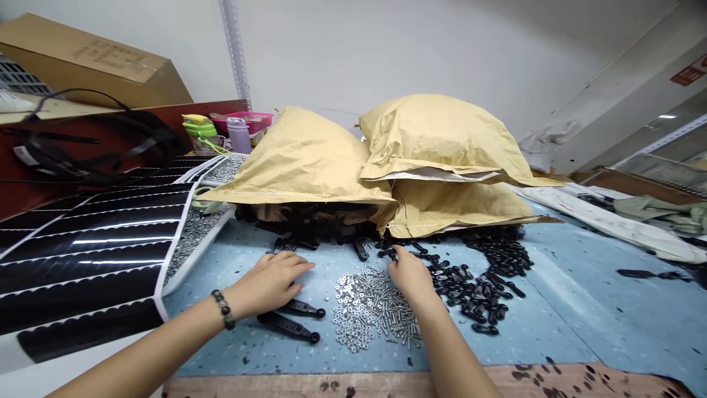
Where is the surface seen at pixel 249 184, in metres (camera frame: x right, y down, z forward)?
(-0.196, -0.040, 0.346)

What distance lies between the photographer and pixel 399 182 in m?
0.563

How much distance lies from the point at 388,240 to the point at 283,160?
1.194 feet

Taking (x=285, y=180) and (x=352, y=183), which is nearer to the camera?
(x=285, y=180)

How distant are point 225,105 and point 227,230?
2.663 feet

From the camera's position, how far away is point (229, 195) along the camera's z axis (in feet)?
1.077

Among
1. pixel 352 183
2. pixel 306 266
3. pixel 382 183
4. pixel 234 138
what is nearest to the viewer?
pixel 306 266

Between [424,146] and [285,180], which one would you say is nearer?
[285,180]

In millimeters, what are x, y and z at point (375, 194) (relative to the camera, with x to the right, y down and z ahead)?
(58, -16, 384)

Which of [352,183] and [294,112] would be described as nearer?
[352,183]

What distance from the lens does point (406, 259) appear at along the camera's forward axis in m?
0.343

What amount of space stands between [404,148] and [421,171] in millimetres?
99

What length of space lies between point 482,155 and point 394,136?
9.92 inches

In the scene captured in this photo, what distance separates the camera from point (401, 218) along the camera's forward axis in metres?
0.468

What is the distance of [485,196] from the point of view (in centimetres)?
55.4

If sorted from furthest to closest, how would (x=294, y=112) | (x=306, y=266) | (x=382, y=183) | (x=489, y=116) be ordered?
(x=294, y=112), (x=489, y=116), (x=382, y=183), (x=306, y=266)

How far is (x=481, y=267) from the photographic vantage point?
17.98 inches

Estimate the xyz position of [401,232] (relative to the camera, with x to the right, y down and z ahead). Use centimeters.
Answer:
(13.9, 11.5, 45.6)

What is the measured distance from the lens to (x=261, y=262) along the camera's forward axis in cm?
29.0

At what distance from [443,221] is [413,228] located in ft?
0.320

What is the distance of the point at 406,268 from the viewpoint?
0.324 meters

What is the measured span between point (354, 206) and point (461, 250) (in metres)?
0.349

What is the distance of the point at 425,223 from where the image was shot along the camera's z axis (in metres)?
0.493
